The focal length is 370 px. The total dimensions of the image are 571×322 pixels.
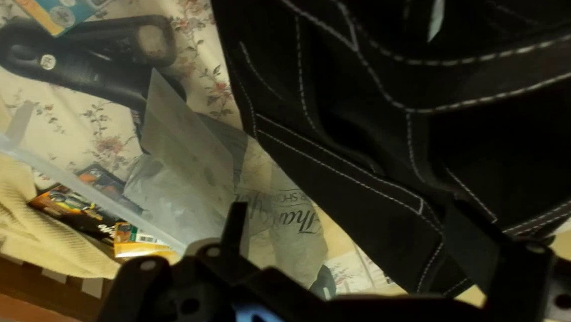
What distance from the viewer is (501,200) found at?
30.5cm

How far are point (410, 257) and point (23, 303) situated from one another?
0.590 m

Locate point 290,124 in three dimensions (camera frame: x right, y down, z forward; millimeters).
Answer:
(5, -43, 428)

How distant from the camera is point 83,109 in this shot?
47.7 centimetres

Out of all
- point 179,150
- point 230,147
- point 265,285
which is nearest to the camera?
point 265,285

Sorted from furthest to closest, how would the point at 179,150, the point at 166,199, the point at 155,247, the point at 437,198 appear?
the point at 155,247
the point at 166,199
the point at 179,150
the point at 437,198

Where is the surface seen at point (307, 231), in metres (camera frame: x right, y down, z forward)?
(0.033, 0.104, 0.539)

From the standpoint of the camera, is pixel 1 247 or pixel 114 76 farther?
pixel 1 247

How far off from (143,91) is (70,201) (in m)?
0.261

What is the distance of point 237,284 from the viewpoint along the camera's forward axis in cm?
9.2

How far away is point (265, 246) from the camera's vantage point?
1.560 feet

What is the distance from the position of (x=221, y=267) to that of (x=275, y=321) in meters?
0.029

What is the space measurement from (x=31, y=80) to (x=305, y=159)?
0.337 m

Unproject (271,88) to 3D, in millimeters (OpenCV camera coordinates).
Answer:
(-12, -64, 325)

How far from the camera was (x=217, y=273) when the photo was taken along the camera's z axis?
103 mm

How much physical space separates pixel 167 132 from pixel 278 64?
0.411 feet

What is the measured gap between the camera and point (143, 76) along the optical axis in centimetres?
42.6

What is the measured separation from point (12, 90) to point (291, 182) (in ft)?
1.266

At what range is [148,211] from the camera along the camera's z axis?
0.470 meters

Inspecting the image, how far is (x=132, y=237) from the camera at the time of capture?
573mm

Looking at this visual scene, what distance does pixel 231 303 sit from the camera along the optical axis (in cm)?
9.8

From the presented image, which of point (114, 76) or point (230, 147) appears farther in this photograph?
point (230, 147)

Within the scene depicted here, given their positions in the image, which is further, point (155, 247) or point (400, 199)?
point (155, 247)
